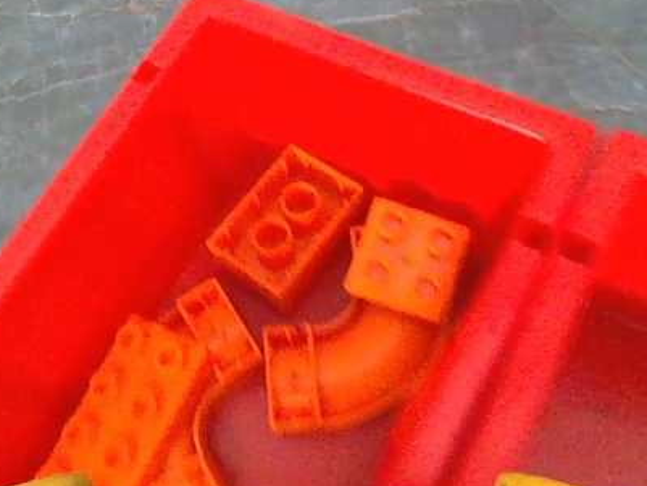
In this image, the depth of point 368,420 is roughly 20.6 centimetres.
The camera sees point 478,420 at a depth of 13.2 centimetres.
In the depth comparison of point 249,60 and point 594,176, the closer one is point 594,176.
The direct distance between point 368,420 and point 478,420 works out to 7.9 centimetres.
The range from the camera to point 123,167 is 17.4 centimetres.
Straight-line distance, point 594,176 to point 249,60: 10.1 centimetres.
